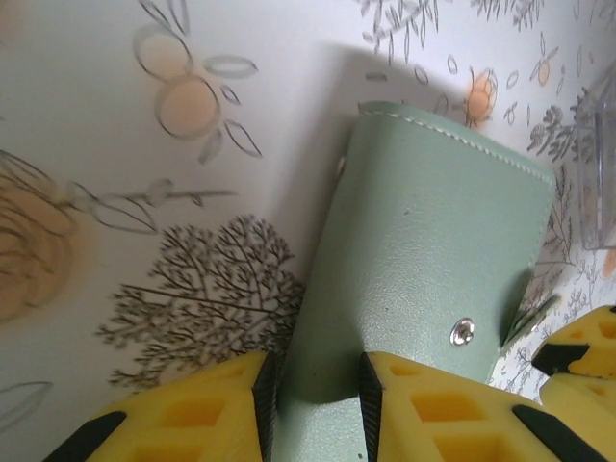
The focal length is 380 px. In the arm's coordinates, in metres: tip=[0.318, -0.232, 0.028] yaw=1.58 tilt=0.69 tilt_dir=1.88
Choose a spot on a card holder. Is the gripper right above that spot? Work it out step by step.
Card holder: at (433, 250)
Going straight down, the gripper lands at: (318, 368)
Error right in the picture ≈ 0.028 m
Error up in the picture ≈ 0.028 m
Picture right, in the arm's axes = (cos(yaw), sin(yaw)) = (cos(1.58), sin(1.58)) = (-0.009, 1.000)
Picture up, in the arm's axes = (-sin(yaw), cos(yaw)) = (-1.000, -0.009)
Move = error right × picture right + error up × picture up = 0.028 × (-0.009, 1.000) + 0.028 × (-1.000, -0.009) = (-0.028, 0.028) m
New position = tip + move = (0.318, -0.232) + (-0.028, 0.028) = (0.290, -0.204) m
Distance to move = √((-0.028)² + 0.028²) = 0.040 m
Lined up (within 0.02 m)? 0.040 ≥ 0.02, so no
